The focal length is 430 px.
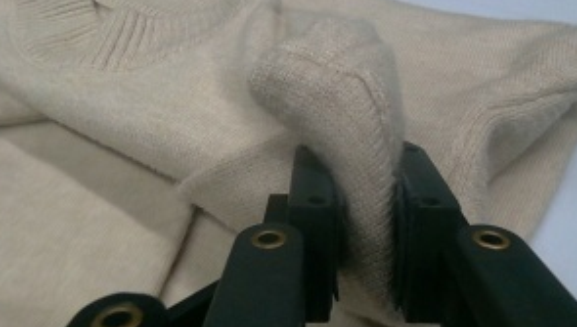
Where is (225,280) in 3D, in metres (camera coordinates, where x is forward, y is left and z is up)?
(0.063, 0.009, -0.017)

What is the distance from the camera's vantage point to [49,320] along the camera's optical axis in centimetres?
13.8

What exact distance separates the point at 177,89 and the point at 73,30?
9.0cm

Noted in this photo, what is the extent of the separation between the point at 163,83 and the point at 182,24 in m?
0.052

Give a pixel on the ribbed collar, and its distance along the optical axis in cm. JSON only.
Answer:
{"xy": [79, 18], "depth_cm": 23.2}

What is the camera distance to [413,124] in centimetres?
16.8

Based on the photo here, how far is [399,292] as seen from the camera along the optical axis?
84mm

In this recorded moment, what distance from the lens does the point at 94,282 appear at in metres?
0.149

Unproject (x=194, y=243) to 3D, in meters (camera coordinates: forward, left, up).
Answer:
(0.163, 0.035, -0.030)

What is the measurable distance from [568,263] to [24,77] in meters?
0.241

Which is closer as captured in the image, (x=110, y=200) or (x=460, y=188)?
(x=460, y=188)

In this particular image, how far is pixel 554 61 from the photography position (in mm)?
163

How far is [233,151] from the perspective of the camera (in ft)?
0.446

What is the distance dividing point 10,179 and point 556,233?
0.741ft

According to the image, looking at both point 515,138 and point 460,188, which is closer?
point 460,188

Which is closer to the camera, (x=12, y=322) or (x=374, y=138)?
(x=374, y=138)

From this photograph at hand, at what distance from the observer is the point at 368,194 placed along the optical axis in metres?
0.090

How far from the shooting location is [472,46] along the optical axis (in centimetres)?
20.0
